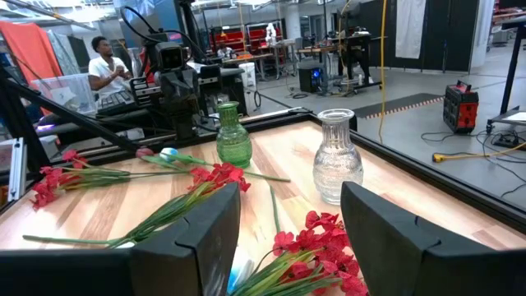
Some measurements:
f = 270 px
> Which direction along the image's vertical axis must the gripper shift to point at the stem at [274, 205]?
Shift down, then it points at the stem at [274, 205].
> What depth does the camera see the stem at [274, 205] at?
It's roughly 41.7 cm from the lens.
